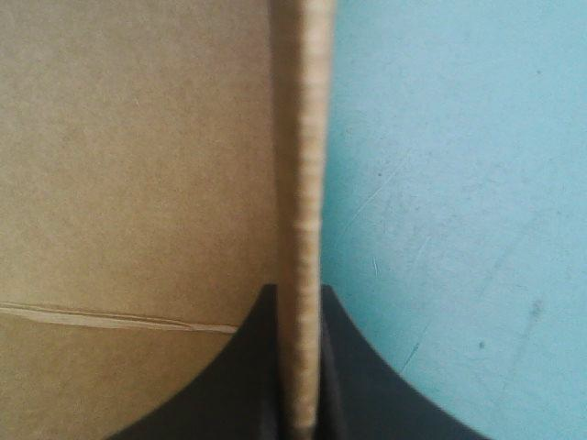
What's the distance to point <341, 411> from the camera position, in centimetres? Roughly 6.7 centimetres.
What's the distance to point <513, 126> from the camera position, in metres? Roughly 0.286 metres.
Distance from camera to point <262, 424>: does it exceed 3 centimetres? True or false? True.
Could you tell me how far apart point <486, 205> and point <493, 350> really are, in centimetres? Roughly 8.5 centimetres.
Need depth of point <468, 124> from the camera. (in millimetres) Roughly 289 millimetres.
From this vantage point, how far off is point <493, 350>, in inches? Roughly 10.5 inches.
